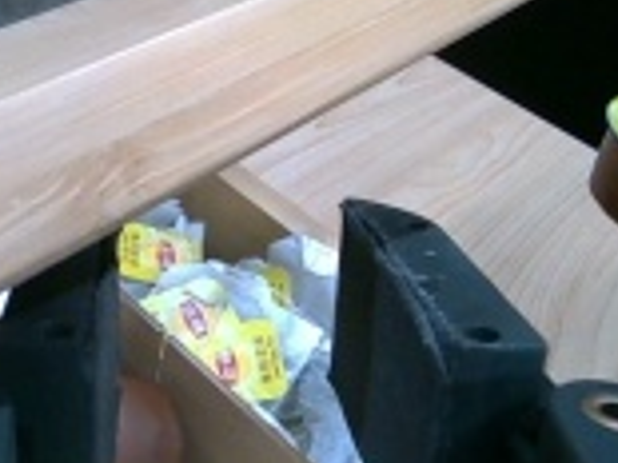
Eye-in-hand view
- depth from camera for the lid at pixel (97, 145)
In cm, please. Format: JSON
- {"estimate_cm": 7.6}
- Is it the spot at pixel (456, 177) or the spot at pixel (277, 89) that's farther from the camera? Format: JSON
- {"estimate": "spot at pixel (456, 177)"}
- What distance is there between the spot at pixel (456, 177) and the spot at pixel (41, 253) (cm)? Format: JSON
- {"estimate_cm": 42.2}
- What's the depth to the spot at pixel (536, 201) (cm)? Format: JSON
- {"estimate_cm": 48.2}
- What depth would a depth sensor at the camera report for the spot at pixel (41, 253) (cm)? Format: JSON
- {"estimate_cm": 7.3}
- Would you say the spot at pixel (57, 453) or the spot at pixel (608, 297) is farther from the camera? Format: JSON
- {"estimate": "spot at pixel (608, 297)"}
